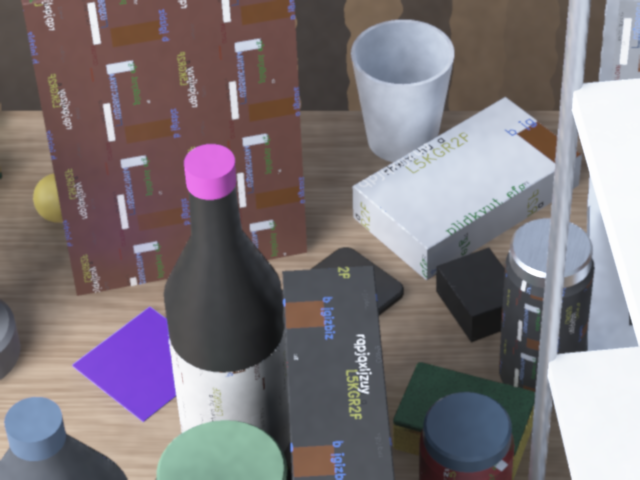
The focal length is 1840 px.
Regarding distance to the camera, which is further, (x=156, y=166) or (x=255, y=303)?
(x=156, y=166)

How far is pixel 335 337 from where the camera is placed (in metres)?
1.106

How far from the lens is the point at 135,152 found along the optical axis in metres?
1.340

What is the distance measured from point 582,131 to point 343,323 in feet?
0.826

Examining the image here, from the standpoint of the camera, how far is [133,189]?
4.482 feet

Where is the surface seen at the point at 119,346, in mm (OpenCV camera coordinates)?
(-152, 81, 1394)

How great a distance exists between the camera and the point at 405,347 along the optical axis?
1.387 metres

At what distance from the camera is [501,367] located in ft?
4.416

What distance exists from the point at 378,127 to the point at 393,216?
0.100m

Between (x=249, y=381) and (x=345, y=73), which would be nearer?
(x=249, y=381)

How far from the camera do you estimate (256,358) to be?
1180mm

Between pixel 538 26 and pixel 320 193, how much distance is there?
1.366ft

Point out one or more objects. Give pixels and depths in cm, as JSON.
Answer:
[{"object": "box", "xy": [461, 187], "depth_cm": 145.2}, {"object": "jar", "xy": [530, 300], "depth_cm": 126.4}]

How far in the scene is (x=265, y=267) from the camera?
45.84 inches

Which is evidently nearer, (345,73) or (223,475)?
(223,475)

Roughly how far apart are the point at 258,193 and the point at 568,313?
26.7 cm

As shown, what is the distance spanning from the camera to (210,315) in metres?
1.150

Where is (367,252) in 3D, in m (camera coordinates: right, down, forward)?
(0.038, 0.010, 1.457)
